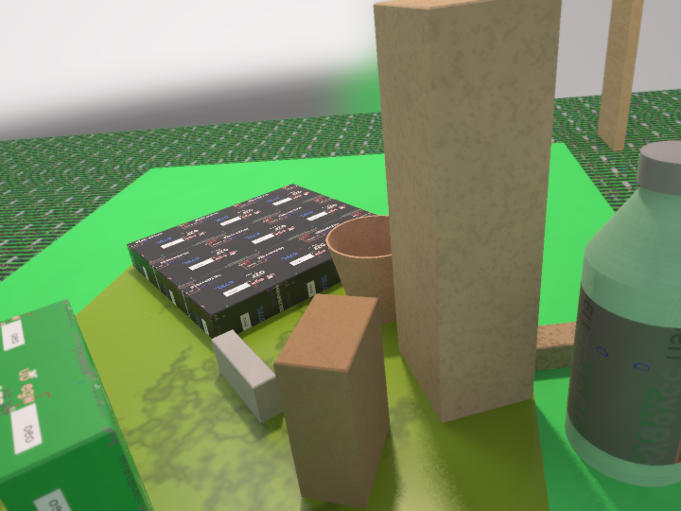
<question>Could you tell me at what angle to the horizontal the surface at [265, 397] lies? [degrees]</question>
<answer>around 90°</answer>
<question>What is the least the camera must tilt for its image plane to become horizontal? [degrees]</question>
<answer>around 62°</answer>
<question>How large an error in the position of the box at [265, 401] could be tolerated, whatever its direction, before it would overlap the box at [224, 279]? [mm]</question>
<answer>around 31 millimeters</answer>
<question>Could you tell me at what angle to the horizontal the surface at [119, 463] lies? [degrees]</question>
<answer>around 90°</answer>
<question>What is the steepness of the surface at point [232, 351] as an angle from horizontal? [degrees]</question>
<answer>around 0°</answer>
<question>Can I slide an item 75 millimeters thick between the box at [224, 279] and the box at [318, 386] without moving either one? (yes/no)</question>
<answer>yes</answer>
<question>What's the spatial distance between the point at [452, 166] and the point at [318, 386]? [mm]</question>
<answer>around 115 millimeters</answer>
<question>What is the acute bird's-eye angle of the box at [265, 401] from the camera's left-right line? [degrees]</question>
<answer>around 55°</answer>
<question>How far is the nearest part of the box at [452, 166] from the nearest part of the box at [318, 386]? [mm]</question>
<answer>around 28 millimeters</answer>
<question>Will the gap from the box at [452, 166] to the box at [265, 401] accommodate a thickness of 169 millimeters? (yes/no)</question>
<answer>no</answer>
